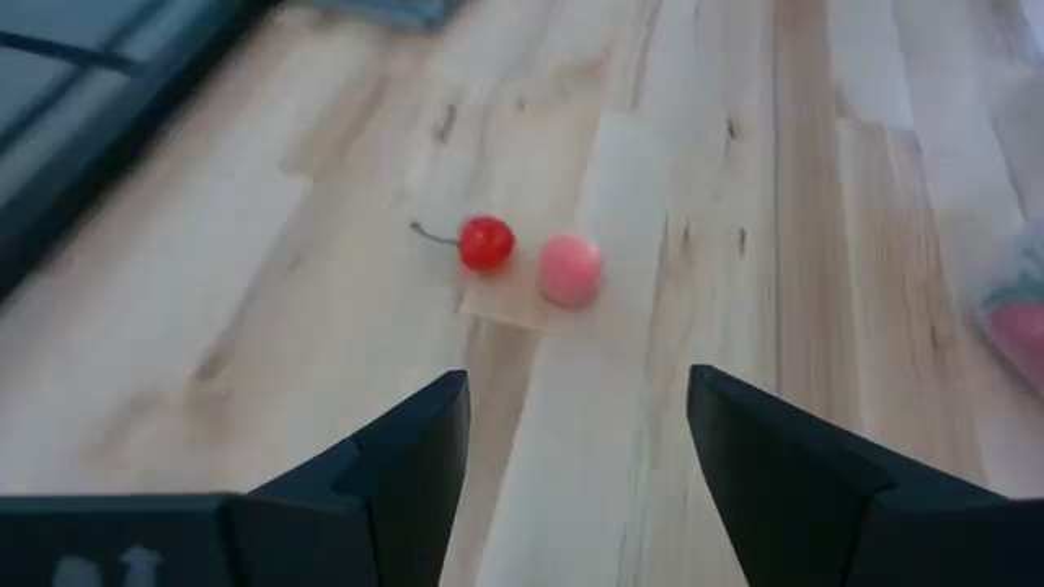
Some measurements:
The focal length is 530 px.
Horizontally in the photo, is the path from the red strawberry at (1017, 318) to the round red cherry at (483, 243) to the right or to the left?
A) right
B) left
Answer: B
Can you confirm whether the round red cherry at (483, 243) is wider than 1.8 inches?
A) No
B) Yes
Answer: A
